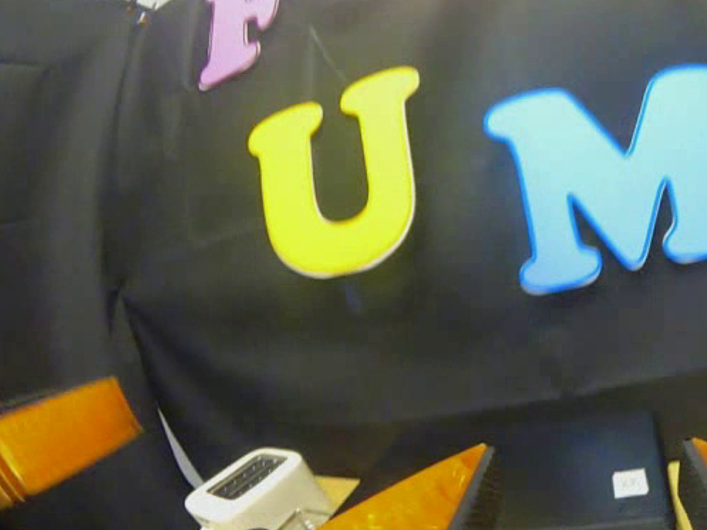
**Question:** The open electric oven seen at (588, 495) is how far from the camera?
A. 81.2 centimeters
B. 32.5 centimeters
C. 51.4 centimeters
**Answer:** B

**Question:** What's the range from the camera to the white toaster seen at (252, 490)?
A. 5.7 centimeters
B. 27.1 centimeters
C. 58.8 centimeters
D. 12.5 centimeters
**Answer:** C

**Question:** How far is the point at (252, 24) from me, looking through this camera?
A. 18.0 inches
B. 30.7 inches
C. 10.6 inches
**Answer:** B

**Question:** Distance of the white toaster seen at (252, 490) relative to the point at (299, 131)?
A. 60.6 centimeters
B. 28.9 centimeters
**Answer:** A

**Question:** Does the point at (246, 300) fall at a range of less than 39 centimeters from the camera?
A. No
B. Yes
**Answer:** A

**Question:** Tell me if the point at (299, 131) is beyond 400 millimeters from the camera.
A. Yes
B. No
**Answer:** A

